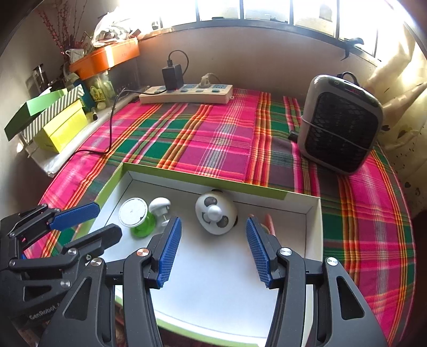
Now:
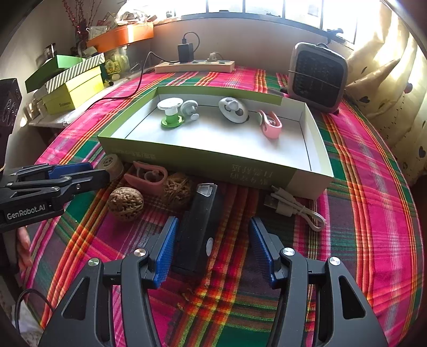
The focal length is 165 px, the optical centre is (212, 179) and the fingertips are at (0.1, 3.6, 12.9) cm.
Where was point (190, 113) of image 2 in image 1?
[162, 216]
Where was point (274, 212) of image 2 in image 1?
out of view
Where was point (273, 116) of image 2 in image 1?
[269, 224]
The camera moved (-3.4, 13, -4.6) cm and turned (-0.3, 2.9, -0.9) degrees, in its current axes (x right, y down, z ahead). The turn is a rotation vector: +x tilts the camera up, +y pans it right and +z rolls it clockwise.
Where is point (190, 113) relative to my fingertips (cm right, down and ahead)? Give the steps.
In image 1: (162, 216)
Lens distortion: small
Corrected for the turn = (162, 216) rotated by (0.3, -2.9, 0.9) degrees = (152, 215)
Parallax in y = 215 − 113 = 102 px
Pixels from centre = 215 − 179 = 36 px
Depth = (focal length × move down − pixels from centre × move ahead) / parallax = (165 × 13 − 36 × (-4.6)) / 102 = (2145 − (-165.6)) / 102 = 2310.6 / 102 = 22.7 cm
Right of the camera ≈ -3.1 cm
Down from the camera ≈ -9.6 cm
From the fingertips = (right, down, depth) − fingertips = (-3.1, -9.6, 22.7) − (0.1, 3.6, 12.9) = (-3.2, -13.2, 9.8) cm
Between the fingers? no
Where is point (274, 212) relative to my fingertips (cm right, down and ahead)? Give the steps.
In image 1: out of view, so can't triangulate
Depth ≈ 13.2 cm
Right of the camera ≈ 5.3 cm
Down from the camera ≈ 2.9 cm
From the fingertips = (right, down, depth) − fingertips = (5.3, 2.9, 13.2) − (0.1, 3.6, 12.9) = (5.2, -0.7, 0.3) cm
Between the fingers? no
